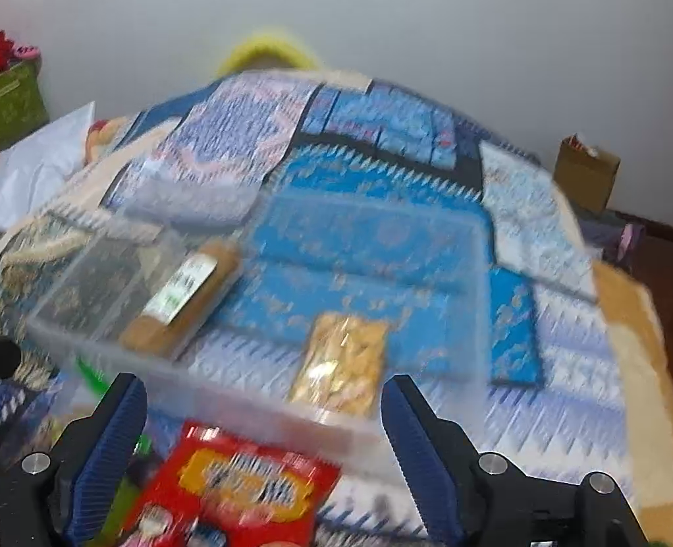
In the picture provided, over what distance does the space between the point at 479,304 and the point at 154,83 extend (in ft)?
4.886

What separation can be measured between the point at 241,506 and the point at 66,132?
0.919 meters

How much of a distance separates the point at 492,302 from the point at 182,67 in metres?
1.373

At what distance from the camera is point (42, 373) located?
24.6 centimetres

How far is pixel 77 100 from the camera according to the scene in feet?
4.341

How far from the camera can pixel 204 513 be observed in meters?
0.150

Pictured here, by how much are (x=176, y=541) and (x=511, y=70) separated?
1.448m

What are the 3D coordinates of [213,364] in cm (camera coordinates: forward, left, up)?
(26.1, 8.2, -6.2)

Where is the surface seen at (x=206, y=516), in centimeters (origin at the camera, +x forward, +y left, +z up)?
(14.9, 5.3, -10.7)

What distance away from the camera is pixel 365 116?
0.487 metres

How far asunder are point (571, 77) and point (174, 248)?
141.2 centimetres

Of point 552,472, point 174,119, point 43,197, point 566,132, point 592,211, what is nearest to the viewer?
point 552,472

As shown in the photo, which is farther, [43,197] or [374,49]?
[374,49]

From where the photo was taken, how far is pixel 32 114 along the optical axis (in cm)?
123.0

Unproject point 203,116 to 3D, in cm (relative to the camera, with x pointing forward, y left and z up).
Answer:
(48.0, 16.5, 20.5)

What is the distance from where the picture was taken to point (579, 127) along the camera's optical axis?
123.7cm

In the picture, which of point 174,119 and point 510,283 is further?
point 174,119

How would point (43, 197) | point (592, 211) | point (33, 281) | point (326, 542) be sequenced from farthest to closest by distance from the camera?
point (592, 211), point (43, 197), point (33, 281), point (326, 542)

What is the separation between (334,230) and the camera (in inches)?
13.96

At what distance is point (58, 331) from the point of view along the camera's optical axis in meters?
0.188

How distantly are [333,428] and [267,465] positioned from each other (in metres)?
0.048

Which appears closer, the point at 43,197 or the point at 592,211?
the point at 43,197

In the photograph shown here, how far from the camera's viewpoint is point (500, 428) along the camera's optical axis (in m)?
0.229
